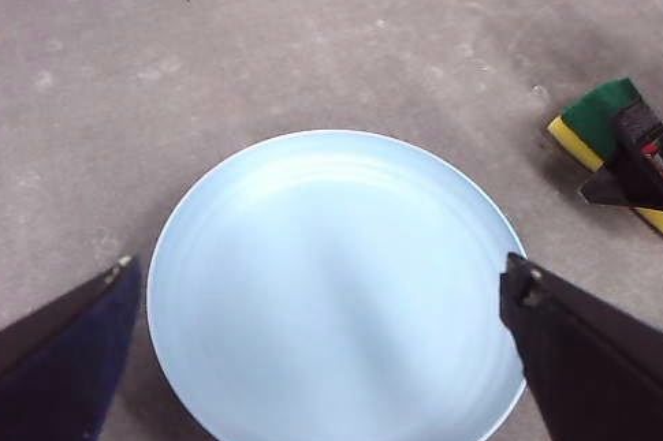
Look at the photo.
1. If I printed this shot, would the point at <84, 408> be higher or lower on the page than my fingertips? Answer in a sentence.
In the shot, the point at <84, 408> appears lower than the fingertips.
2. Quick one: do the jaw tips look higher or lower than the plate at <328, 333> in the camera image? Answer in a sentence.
The jaw tips are higher in the camera image.
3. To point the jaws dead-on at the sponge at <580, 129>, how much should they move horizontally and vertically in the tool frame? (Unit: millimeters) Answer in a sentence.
In the gripper's frame, pointing the fingers straight at the sponge at <580, 129> calls for a shift of 164 millimeters to the right and 54 millimeters down.
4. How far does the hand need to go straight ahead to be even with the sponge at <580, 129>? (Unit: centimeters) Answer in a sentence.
For the fingertips to be even with the sponge at <580, 129>, the arm must advance 26.2 centimeters.
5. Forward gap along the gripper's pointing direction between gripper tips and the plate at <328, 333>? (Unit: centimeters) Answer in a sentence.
The remaining forward travel before the fingers are even with the plate at <328, 333> is 15.4 centimeters.
